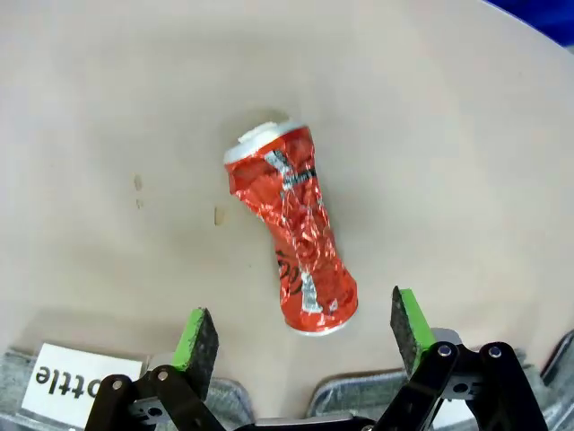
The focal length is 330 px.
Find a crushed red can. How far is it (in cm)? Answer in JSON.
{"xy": [270, 166], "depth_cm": 16.2}
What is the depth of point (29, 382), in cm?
19.4
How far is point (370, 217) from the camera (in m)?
0.227
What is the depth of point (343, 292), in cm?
19.3
